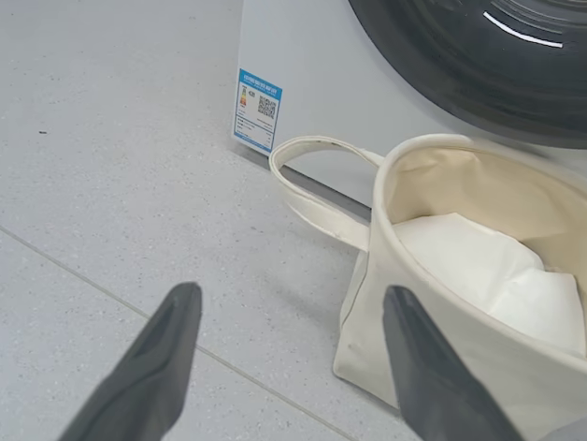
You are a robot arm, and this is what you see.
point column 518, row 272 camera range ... 20.9in
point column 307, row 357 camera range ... 21.8in
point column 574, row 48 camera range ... 16.5in
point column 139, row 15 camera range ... 41.3in
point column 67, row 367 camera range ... 19.9in
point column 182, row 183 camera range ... 28.4in
